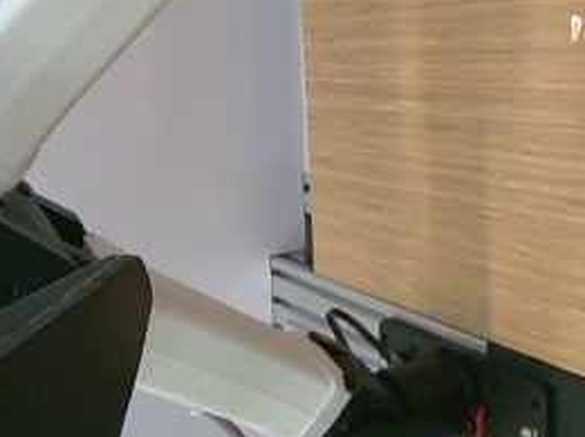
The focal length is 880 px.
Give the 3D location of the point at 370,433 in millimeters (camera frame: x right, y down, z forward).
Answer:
(52, 138, 572)

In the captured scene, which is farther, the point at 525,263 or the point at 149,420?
the point at 149,420

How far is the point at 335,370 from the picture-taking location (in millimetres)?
556

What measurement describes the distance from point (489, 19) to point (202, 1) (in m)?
0.35

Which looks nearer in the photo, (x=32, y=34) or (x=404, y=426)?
(x=32, y=34)

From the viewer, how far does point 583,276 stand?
1.758 ft

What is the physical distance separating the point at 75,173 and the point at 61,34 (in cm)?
46.3

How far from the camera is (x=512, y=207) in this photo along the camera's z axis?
58.7cm

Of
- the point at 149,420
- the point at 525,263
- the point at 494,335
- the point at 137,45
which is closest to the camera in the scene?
the point at 525,263

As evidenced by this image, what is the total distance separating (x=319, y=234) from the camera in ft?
2.74

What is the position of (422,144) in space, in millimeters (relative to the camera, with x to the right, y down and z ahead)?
(100, -57, 667)

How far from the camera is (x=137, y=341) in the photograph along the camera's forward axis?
0.15 m

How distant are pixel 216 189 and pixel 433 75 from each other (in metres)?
0.31

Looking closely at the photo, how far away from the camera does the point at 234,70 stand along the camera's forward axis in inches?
34.41

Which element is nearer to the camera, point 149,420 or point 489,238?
point 489,238

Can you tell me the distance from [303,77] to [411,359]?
286mm

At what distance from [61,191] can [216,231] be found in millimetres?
156

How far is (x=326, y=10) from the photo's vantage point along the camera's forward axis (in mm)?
765

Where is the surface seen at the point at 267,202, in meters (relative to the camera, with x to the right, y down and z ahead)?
(-0.023, -0.017, 0.918)

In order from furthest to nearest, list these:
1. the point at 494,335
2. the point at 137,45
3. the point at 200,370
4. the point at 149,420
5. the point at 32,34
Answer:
the point at 149,420 > the point at 137,45 > the point at 494,335 > the point at 200,370 > the point at 32,34

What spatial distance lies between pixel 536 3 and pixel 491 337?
24.1cm

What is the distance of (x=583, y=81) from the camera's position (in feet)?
1.68

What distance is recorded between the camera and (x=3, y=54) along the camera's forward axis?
14.43 inches
